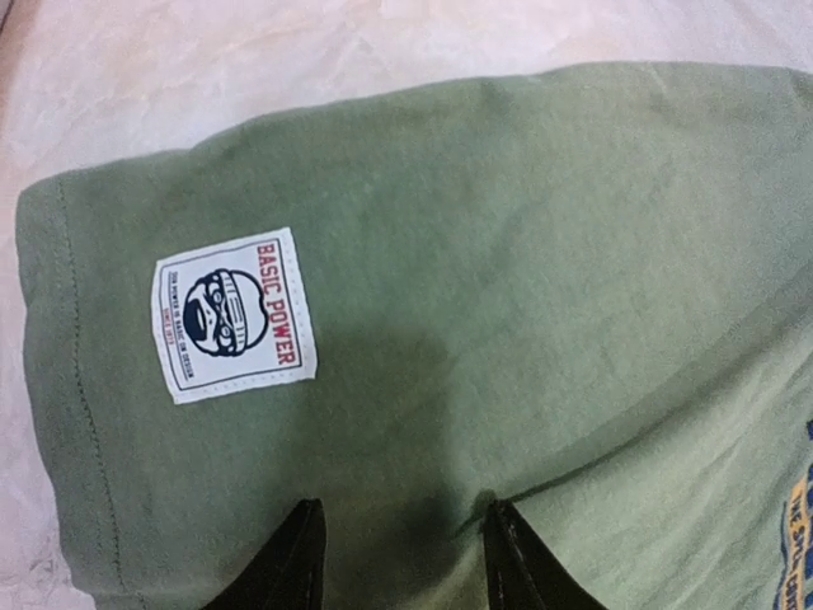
> I'm trying to aim at the small white label — tell me the sideways and up/down shift.
(a) right: 4 cm and up: 3 cm
(b) right: 4 cm and down: 3 cm
(c) left: 4 cm and up: 3 cm
(d) left: 4 cm and down: 3 cm
(c)
> What distance is the small white label from the camera at?
(a) 11 cm
(b) 5 cm
(c) 2 cm
(a)
